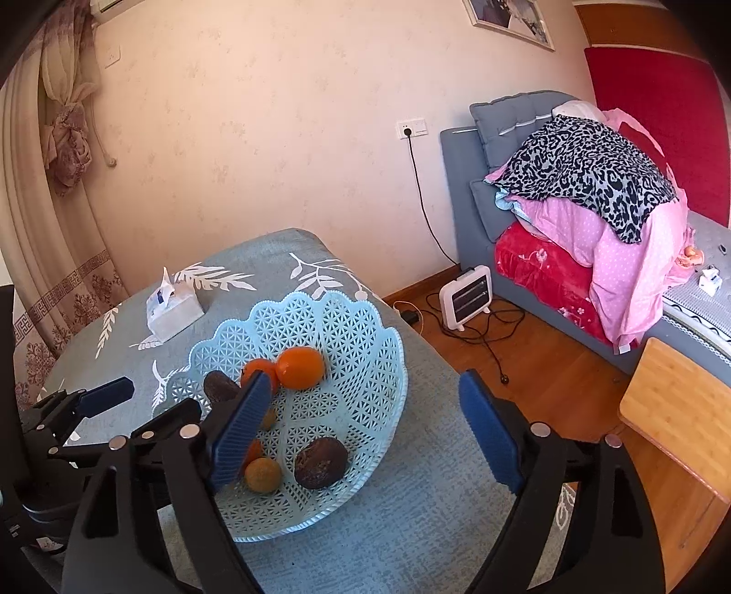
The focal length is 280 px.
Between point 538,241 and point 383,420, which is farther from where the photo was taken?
point 538,241

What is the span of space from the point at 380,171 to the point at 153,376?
125.5cm

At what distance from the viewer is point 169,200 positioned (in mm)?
924

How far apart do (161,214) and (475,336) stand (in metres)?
1.520

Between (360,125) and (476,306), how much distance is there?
1035mm

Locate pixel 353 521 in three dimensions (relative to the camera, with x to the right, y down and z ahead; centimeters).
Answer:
(-0.5, 13.7, 13.5)

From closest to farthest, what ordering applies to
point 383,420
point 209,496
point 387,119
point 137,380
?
point 209,496 → point 383,420 → point 137,380 → point 387,119

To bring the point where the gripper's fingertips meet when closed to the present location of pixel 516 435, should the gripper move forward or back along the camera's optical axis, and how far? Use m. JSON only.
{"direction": "back", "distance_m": 0.061}

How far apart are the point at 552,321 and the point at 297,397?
50.55 inches

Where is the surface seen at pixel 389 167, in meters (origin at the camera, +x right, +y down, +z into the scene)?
(0.133, -0.648, 1.258)

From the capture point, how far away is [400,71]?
1.065 metres

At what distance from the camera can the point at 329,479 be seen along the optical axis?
141 mm

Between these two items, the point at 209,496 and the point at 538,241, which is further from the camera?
the point at 538,241

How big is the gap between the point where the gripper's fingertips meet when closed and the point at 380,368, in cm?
7.0

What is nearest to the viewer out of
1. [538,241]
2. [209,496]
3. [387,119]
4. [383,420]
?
[209,496]

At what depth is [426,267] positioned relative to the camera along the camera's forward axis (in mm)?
1587

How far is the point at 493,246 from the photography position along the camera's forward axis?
1.316m

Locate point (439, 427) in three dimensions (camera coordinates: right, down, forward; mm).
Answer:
(54, 89, 177)

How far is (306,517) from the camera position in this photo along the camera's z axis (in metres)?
0.103

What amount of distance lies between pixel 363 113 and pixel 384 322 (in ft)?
3.967

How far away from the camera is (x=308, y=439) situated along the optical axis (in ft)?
0.630

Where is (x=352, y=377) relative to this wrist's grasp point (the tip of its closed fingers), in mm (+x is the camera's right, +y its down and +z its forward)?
(-9, 26, 93)

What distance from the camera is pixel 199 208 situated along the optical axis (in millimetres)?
996

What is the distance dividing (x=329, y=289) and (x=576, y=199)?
1.013m

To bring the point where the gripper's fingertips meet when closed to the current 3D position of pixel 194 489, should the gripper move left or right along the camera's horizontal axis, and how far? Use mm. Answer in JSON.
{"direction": "left", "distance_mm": 40}

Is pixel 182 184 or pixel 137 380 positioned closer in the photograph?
pixel 137 380

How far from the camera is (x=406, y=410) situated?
0.647ft
